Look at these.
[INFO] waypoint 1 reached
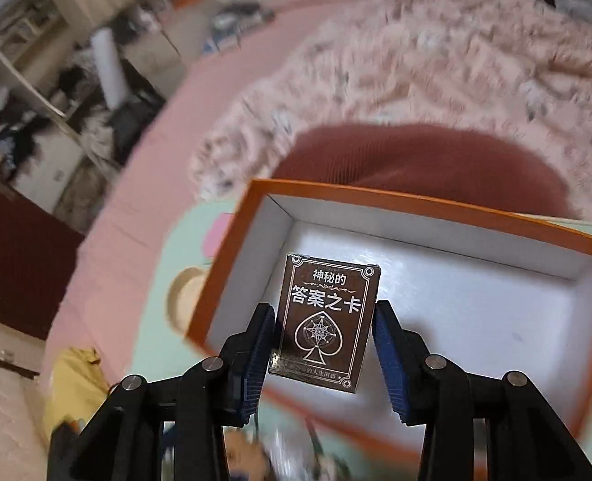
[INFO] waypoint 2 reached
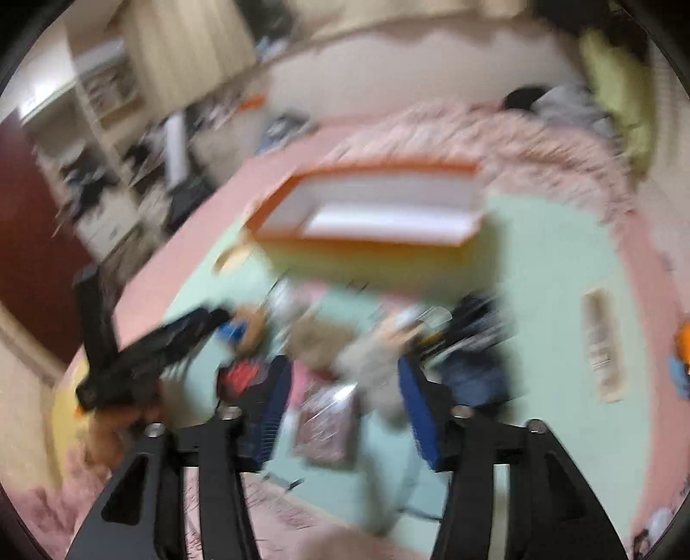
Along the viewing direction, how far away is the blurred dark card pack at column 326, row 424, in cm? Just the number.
15.6
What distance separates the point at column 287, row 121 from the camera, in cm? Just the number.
136.5
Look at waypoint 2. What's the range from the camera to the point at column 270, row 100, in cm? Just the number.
136.9
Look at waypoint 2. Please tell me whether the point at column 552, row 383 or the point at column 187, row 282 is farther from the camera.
point at column 187, row 282
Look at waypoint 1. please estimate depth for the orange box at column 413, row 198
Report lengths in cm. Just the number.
14.1
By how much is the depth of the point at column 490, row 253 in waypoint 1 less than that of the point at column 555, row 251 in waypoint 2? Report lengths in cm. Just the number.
5.0
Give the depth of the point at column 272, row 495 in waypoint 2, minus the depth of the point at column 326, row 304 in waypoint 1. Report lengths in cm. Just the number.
3.1
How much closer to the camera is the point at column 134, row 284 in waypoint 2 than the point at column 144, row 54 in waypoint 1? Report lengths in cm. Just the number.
22.4
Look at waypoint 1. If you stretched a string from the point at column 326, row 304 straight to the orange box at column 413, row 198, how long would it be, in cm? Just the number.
7.5
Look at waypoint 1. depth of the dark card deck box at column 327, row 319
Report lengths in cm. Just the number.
11.5
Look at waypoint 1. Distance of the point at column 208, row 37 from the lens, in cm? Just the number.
112.0
